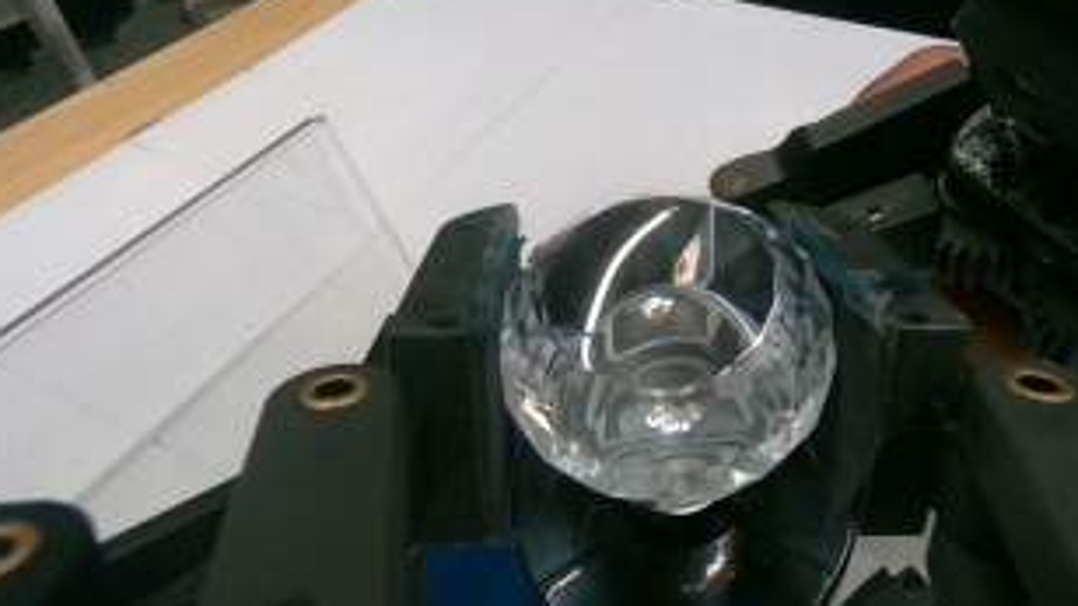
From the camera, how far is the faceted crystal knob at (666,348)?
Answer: 9.4 cm.
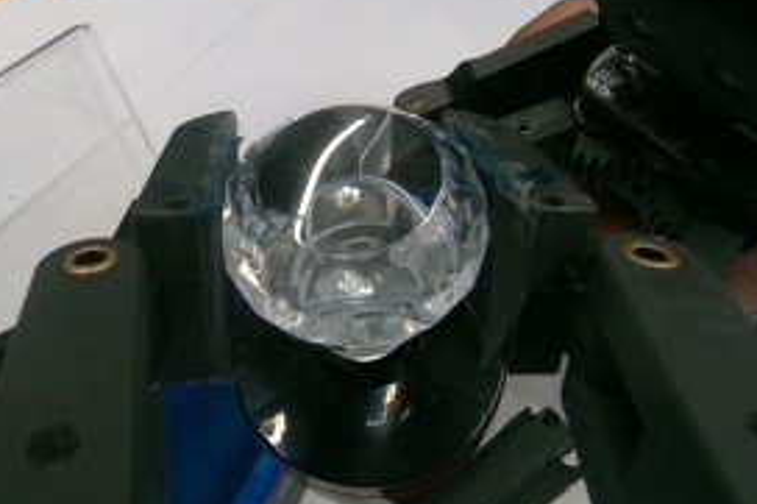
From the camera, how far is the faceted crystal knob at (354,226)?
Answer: 9.4 cm.
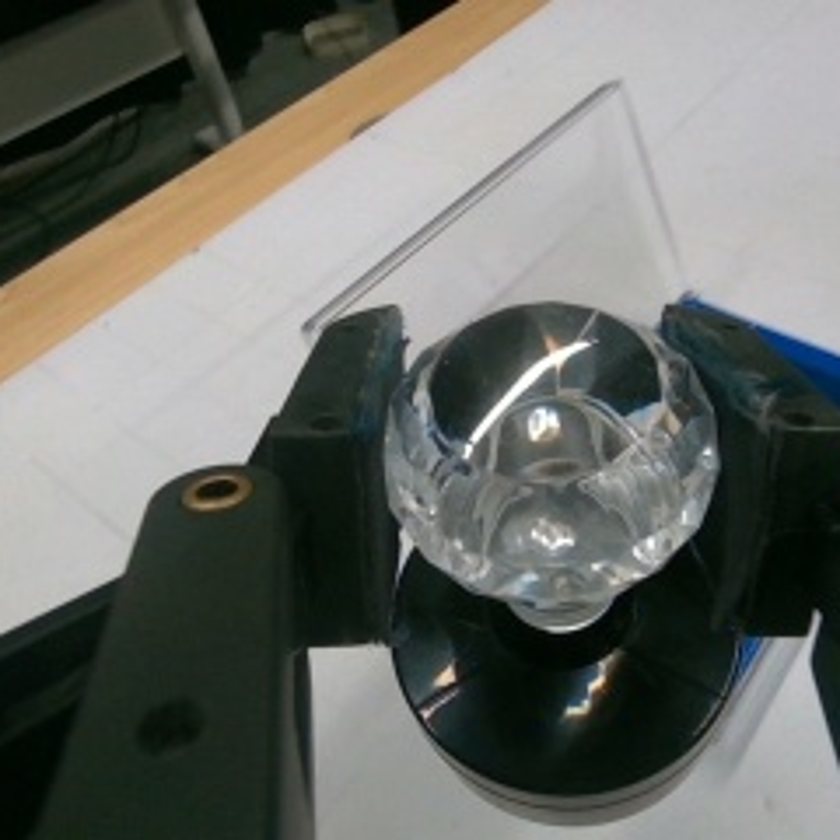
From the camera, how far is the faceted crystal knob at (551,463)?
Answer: 9.1 cm.
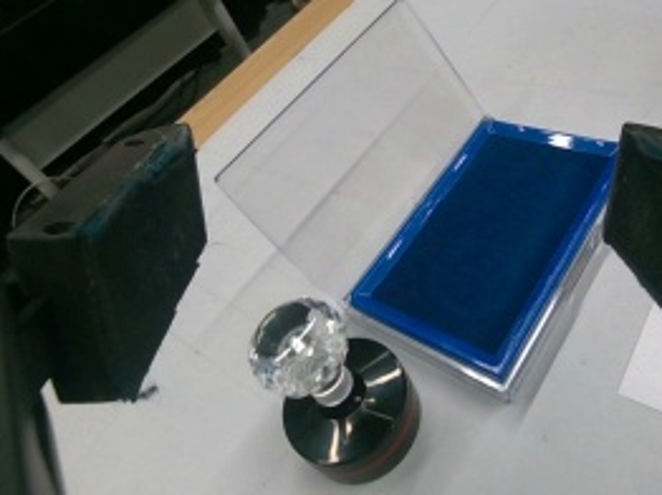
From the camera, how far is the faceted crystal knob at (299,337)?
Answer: 17.9 cm.
